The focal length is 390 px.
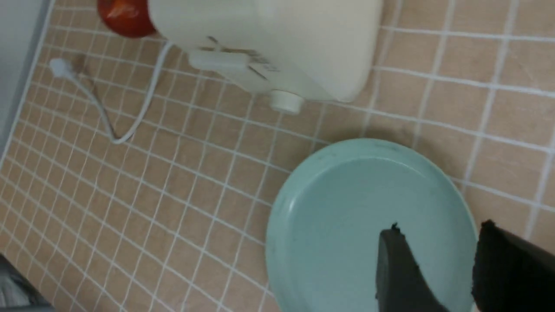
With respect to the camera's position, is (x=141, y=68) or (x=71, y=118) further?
(x=71, y=118)

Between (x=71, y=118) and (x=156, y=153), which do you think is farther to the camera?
(x=71, y=118)

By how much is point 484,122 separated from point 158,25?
263 millimetres

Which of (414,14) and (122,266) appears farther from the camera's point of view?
(122,266)

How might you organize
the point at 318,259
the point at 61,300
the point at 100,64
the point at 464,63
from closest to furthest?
the point at 464,63 < the point at 318,259 < the point at 61,300 < the point at 100,64

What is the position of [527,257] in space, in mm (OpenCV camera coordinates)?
(56, 22, 91)

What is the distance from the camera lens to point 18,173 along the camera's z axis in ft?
2.455

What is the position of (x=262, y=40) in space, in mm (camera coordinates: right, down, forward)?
(-15, -80, 257)

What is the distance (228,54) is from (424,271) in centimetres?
22.5

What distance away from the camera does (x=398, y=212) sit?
0.331 m

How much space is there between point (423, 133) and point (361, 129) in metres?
0.058

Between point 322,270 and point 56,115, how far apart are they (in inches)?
23.55

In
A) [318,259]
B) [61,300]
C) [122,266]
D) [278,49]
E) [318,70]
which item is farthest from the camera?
[61,300]

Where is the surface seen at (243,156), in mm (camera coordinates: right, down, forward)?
(-48, -8, 447)

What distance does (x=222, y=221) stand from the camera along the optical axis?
44.5cm

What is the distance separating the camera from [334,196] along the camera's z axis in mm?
367

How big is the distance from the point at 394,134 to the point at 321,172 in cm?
7.5

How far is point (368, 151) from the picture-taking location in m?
0.352

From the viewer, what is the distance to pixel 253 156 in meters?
0.439

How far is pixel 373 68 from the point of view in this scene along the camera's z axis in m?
0.377

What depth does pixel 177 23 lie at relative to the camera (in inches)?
11.13

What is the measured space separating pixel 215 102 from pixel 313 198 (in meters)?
0.194

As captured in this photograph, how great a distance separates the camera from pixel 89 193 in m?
0.603
